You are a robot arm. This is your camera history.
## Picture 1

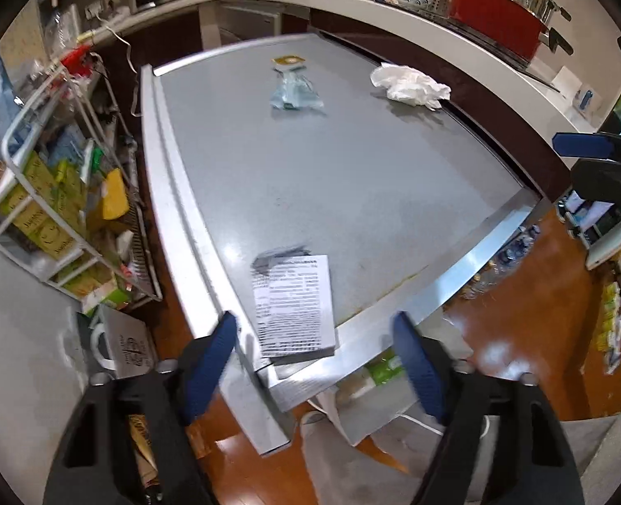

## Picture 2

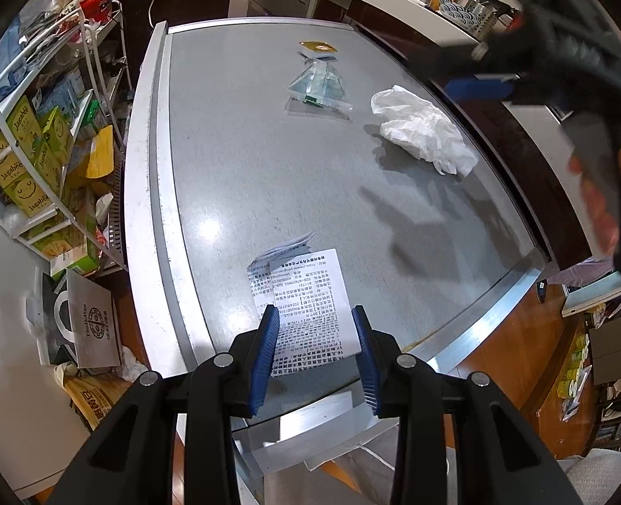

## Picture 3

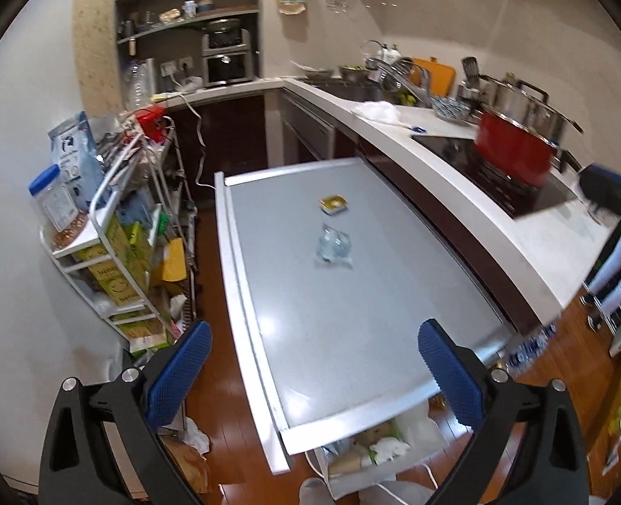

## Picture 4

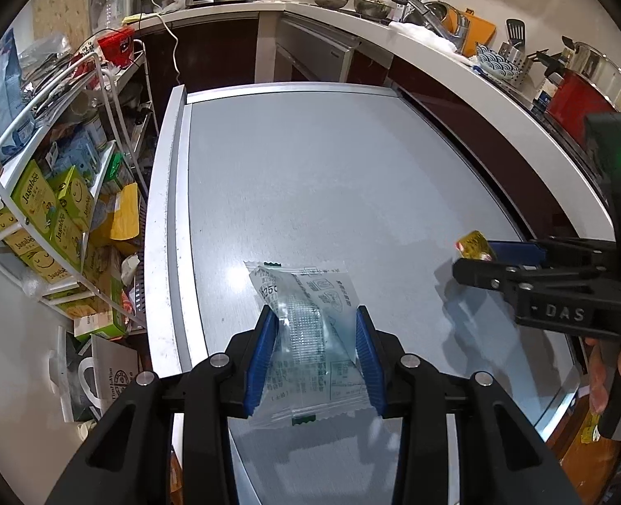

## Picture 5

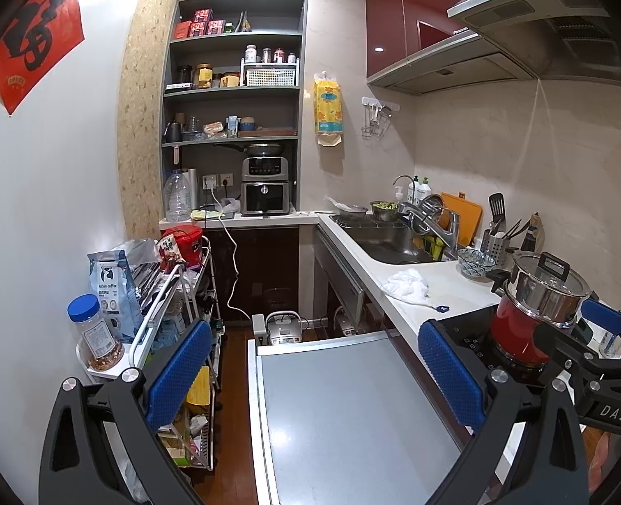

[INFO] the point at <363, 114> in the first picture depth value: 25.6 centimeters.
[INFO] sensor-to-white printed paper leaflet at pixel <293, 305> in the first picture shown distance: 15.0 centimeters.
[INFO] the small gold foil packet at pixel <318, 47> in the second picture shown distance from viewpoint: 24.5 centimeters.
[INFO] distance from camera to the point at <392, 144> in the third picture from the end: 46.5 centimeters.
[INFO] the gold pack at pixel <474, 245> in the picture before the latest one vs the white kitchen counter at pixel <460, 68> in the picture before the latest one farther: The white kitchen counter.
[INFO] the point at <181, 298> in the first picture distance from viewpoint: 13.3 centimeters.
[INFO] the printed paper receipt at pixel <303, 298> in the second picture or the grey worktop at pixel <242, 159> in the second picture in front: The printed paper receipt.
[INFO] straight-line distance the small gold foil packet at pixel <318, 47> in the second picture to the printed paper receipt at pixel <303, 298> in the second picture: 30.8 centimeters.
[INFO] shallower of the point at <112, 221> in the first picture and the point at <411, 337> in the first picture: The point at <411, 337> in the first picture.
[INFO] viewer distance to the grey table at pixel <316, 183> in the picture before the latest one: 22.0 centimeters.
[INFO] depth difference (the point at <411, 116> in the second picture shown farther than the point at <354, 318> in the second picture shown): 5.2 centimeters.
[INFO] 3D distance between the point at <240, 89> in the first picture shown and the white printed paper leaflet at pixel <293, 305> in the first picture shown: 28.6 centimeters.
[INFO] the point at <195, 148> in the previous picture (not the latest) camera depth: 22.9 centimeters.
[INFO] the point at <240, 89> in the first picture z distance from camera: 27.3 centimeters.
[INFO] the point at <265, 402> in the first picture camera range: 11.3 centimeters.
